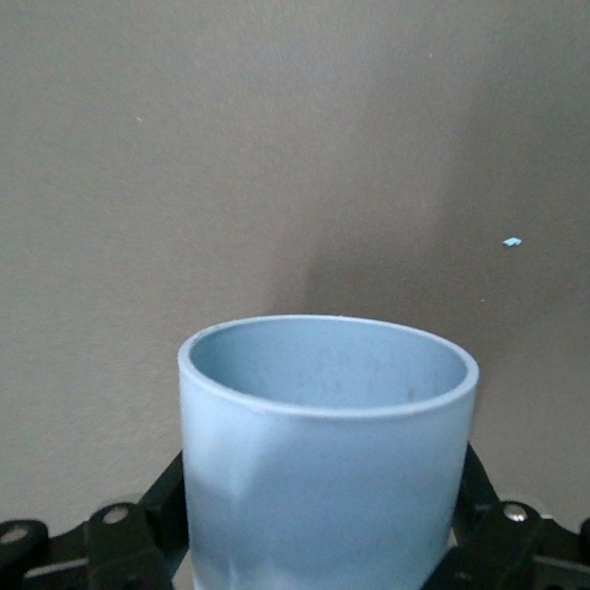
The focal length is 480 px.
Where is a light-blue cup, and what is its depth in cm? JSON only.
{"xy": [326, 423], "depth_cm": 9.3}
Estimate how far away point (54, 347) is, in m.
0.195
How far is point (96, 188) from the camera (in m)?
0.192
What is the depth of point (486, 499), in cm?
11.8
